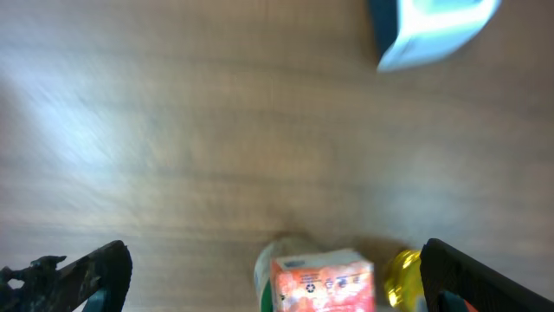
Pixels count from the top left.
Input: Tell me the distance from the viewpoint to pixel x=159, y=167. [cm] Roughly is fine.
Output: 24 cm
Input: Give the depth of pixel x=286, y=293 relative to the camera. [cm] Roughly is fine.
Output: 14 cm
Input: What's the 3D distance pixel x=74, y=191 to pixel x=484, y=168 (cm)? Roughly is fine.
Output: 39 cm
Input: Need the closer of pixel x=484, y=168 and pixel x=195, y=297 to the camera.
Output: pixel x=195, y=297
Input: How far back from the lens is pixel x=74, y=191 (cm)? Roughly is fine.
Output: 23 cm
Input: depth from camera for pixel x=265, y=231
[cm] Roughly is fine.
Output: 25 cm
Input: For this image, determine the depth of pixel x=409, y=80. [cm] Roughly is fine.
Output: 28 cm
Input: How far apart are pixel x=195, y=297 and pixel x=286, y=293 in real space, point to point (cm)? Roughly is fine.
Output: 14 cm
